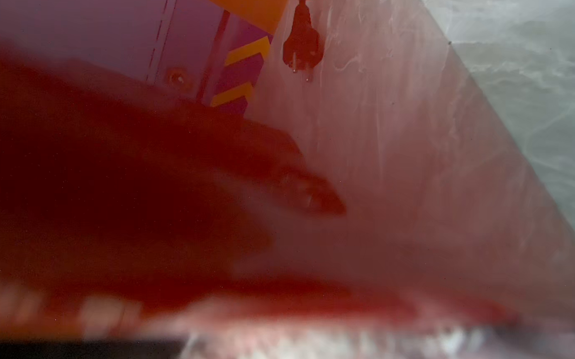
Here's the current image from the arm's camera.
Is the surface at (544, 78) more distant from the camera than 6.3 centimeters?
yes

What's the z-distance of the surface at (547, 34) from the camera? Tell me briefly.
Measured from the camera, the surface at (547, 34) is 9.9 centimeters away.

The surface at (544, 78) from the surface at (459, 97), distance? Tell me briefly.
A string stretched from the surface at (544, 78) to the surface at (459, 97) would measure 3.2 centimeters.

Could you check if the surface at (459, 97) is closer to the camera than 10 centimeters?
no

